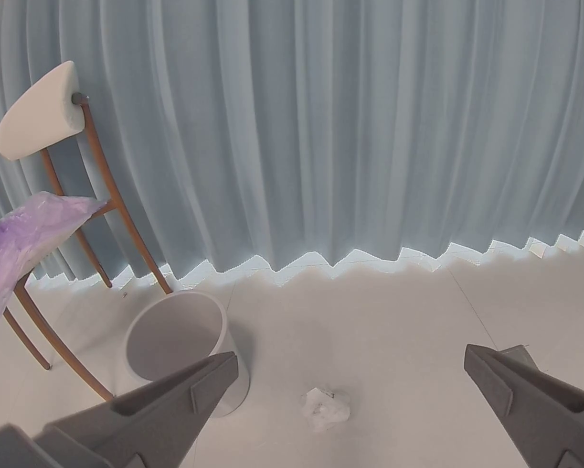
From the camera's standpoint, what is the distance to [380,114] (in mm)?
584

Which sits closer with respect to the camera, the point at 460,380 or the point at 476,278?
the point at 460,380

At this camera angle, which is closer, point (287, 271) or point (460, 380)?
point (460, 380)

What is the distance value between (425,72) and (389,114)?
0.144 m

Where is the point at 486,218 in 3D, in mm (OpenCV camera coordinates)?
(654, -56, 669)

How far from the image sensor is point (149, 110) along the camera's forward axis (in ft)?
2.087

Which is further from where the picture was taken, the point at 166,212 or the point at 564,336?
the point at 166,212

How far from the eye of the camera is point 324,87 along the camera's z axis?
0.541m

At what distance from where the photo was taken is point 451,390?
0.423m

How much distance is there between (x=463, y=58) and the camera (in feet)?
1.442

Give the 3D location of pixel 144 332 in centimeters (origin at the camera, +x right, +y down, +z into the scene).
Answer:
(-32.5, 20.6, 49.2)

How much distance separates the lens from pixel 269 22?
495 millimetres

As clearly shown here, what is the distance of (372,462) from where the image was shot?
36.0 cm

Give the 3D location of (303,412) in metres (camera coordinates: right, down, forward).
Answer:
(0.008, 0.393, 0.480)

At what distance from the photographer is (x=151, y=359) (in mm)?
480

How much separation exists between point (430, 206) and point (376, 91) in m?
0.387

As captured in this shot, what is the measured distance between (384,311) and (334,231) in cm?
28.7

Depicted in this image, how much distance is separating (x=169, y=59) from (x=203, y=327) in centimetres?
66.0

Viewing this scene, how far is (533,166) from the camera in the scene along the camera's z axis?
1.727ft

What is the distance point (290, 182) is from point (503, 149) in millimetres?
661

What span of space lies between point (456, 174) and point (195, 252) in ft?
3.016
